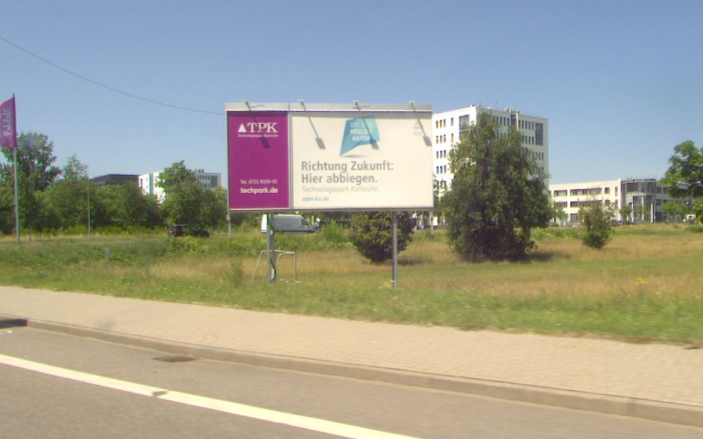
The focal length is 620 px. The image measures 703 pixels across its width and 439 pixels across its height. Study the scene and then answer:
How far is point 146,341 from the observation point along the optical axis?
932 cm

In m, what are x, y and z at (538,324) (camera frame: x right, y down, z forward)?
(2.58, 1.40, 8.33)

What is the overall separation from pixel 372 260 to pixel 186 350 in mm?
46486

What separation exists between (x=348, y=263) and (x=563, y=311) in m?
44.4

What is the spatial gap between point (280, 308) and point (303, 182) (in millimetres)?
13843

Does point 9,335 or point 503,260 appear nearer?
point 9,335

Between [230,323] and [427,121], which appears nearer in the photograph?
[230,323]

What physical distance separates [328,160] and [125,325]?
594 inches

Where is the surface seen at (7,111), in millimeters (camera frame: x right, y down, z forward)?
(-27515, -8324, 53632)

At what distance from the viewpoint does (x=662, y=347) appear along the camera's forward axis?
6.90 m

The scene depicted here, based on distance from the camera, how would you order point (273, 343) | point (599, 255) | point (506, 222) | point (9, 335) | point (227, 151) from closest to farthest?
point (273, 343)
point (9, 335)
point (227, 151)
point (506, 222)
point (599, 255)

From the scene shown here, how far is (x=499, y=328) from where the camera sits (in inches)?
333

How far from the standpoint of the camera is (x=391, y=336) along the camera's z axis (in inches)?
336

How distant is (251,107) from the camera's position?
972 inches

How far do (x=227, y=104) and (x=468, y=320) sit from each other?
701 inches

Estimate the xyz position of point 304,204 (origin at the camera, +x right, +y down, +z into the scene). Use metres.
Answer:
(-1.80, -0.56, 24.76)

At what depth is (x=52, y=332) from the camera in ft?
34.6

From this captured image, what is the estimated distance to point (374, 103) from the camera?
81.3 feet

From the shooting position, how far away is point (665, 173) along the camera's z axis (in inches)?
959

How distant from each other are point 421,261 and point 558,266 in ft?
38.5

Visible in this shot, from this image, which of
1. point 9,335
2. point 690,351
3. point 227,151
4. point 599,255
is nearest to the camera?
point 690,351

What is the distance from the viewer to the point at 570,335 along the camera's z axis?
781cm
